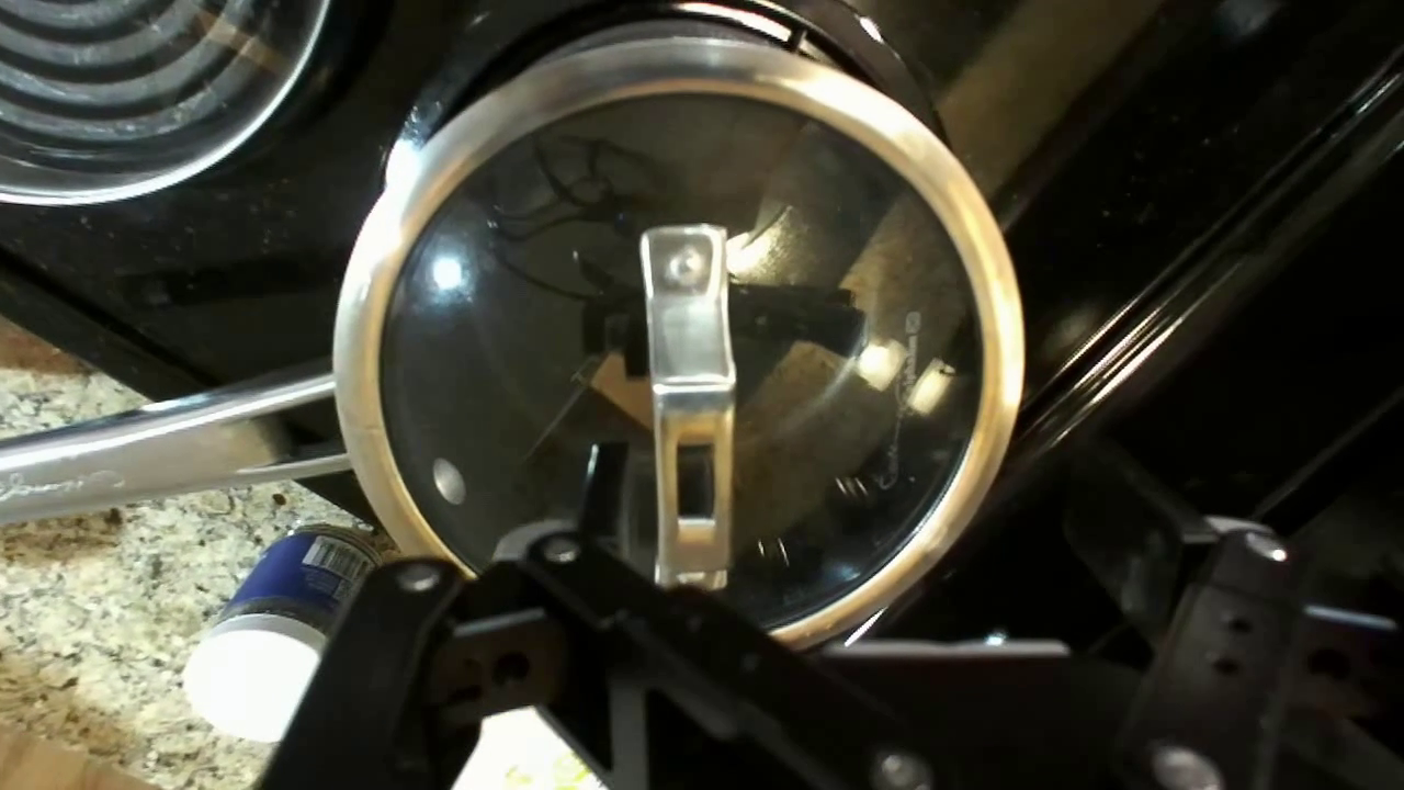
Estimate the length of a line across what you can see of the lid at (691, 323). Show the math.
True size ≈ 18.0 cm
Endpoints: (356, 248), (1017, 397)
Size in pixels = sqrt((1017 - 356)^2 + (397 - 248)^2) = 678 px
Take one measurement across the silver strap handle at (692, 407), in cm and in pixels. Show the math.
True size ≈ 1.8 cm
Endpoints: (653, 409), (734, 405)
Size in pixels = sqrt((734 - 653)^2 + (409 - 405)^2) = 81 px
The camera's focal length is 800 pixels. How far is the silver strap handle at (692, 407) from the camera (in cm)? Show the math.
Distance = focal length * true size / size in pixels = 800 * 1.8 / 81 = 17.8 cm
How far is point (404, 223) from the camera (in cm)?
18.9
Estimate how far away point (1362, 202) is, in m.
0.35
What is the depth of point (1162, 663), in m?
0.09
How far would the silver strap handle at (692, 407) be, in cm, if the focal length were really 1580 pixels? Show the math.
Distance = focal length * true size / size in pixels = 1580 * 1.8 / 81 = 35.1 cm
